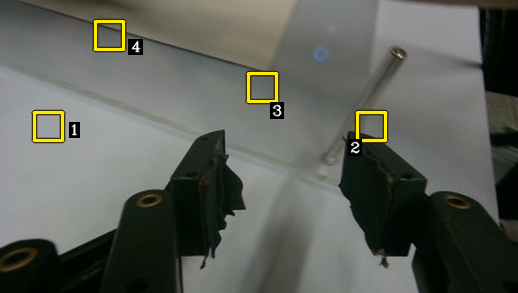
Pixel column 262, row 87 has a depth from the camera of 0.200 metres.
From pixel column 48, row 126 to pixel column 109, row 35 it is 0.095 metres.
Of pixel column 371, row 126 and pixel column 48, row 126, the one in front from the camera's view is pixel column 48, row 126.
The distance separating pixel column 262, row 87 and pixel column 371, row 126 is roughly 0.082 metres.
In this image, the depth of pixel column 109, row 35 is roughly 0.213 metres.
